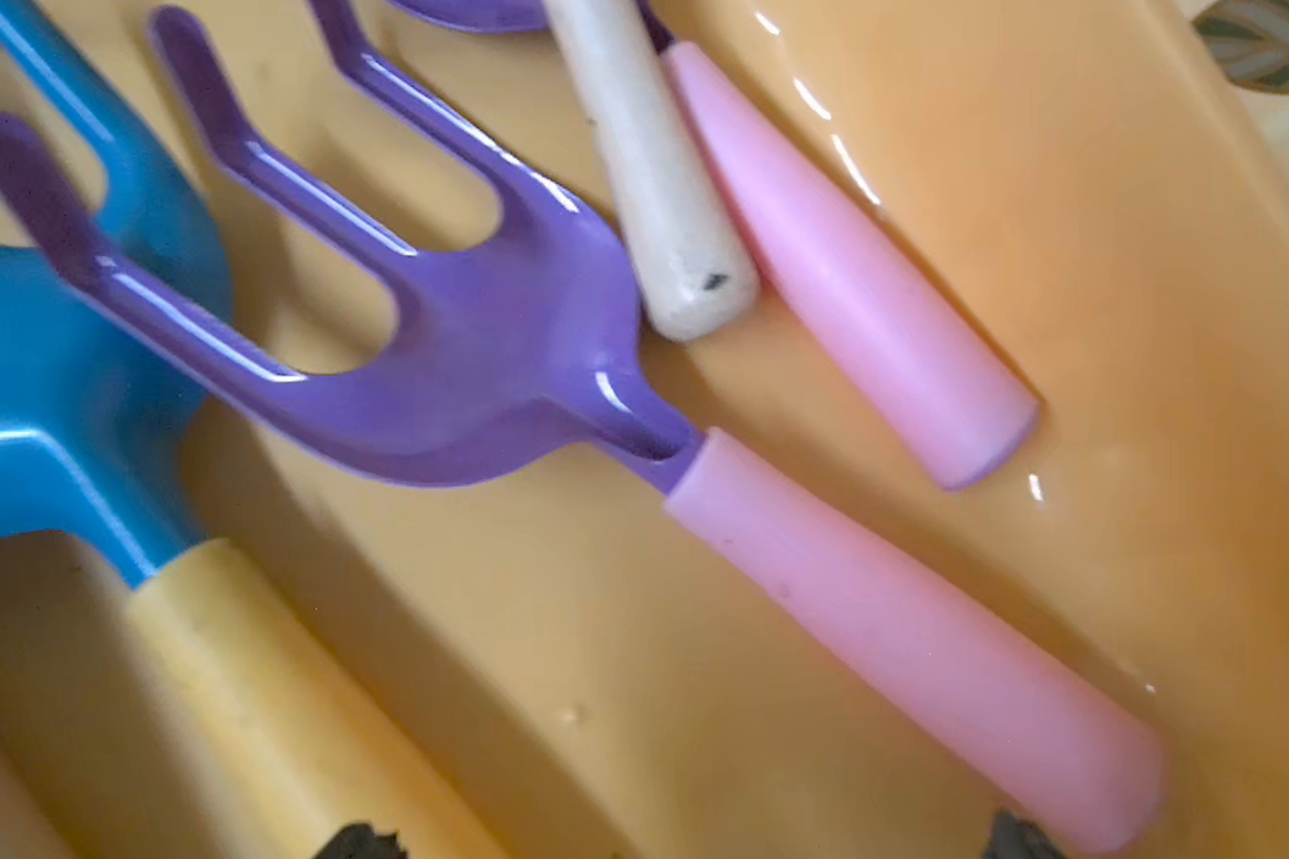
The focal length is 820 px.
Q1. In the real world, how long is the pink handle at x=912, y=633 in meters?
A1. 0.102

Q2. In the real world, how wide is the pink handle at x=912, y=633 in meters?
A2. 0.023

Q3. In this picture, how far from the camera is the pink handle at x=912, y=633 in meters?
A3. 0.150

